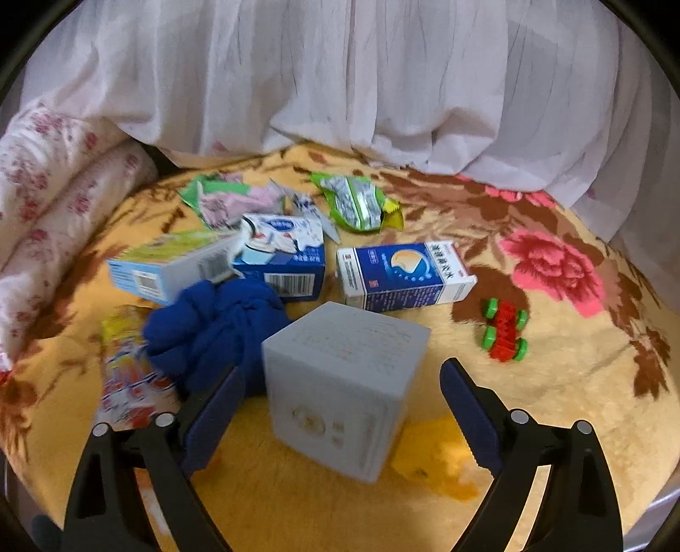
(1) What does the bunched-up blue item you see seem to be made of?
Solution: Soft fabric
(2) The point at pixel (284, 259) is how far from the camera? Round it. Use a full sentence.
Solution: The point at pixel (284, 259) is at a depth of 18 centimetres.
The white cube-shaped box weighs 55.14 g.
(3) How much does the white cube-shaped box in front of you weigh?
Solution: The white cube-shaped box weighs 55.14 g.
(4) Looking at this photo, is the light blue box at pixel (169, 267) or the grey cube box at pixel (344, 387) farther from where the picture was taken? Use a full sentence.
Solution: Looking at the light blue box at pixel (169, 267) and the grey cube box at pixel (344, 387), the one further back is the light blue box.
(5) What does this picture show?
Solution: It shows a gripper reaching towards a white box among small cartons, wrappers and a blue cloth on a floral-patterned cover.
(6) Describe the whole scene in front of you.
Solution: I see a surface covered with a yellowish-brown floral cloth, holding a white cube-shaped box, several small printed cartons, a bundle of blue fabric, crumpled wrappers and a small red and green toy-like object. White curtains hang behind it, and a pale floral fabric is bunched up on the left. My two dark gripper fingers reach in from the bottom, on either side of the white box.
